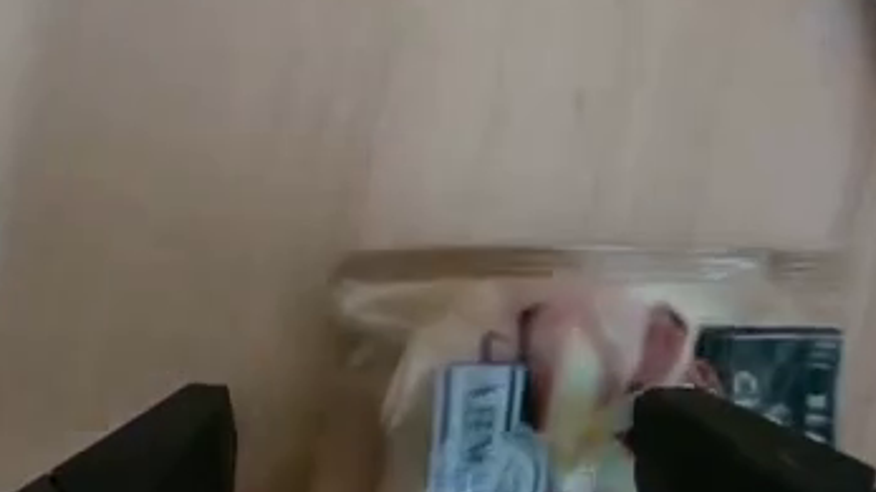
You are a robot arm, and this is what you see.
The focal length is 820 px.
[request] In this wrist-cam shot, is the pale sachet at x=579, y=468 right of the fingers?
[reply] Yes.
